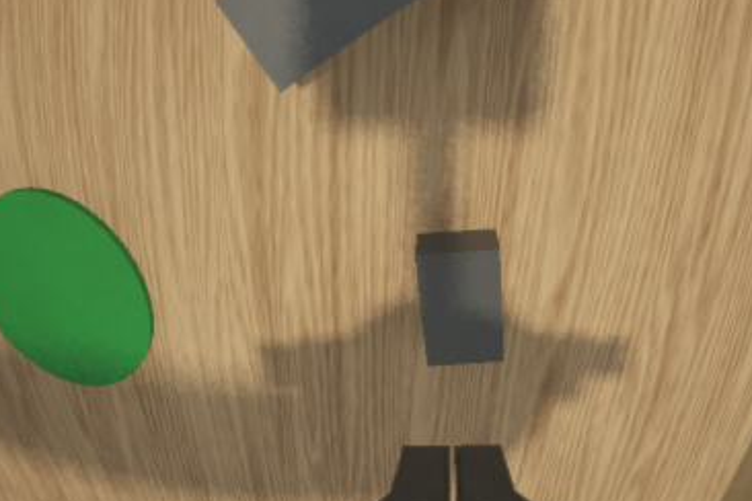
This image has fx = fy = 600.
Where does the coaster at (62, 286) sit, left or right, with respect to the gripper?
It's left for the coaster at (62, 286).
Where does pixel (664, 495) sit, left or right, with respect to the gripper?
It's right for pixel (664, 495).
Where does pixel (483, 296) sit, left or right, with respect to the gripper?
It's right for pixel (483, 296).
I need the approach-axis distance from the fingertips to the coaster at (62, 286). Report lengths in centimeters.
Around 8.0 cm forward.
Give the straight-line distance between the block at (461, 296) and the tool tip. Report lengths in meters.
Estimated at 0.070 m.
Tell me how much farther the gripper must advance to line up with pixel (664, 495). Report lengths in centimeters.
8.4 cm forward.
